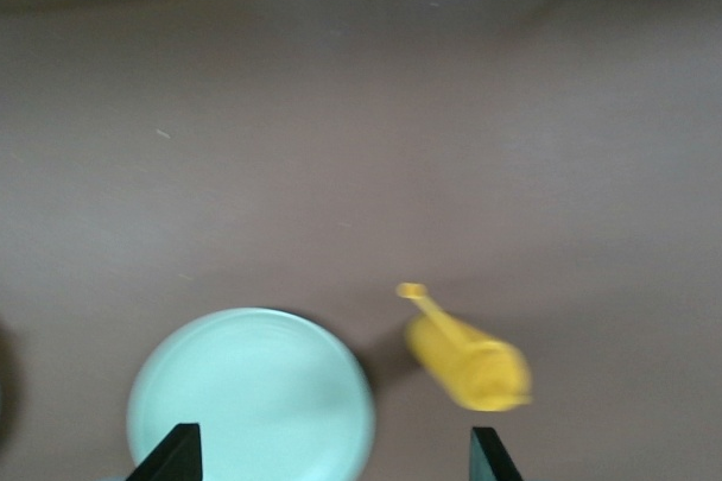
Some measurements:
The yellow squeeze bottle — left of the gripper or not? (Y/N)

N

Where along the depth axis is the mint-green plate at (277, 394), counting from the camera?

41.3 centimetres

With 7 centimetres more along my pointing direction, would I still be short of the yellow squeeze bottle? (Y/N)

Y

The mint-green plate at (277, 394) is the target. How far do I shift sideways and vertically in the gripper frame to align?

7.1 centimetres left, 8.2 centimetres down

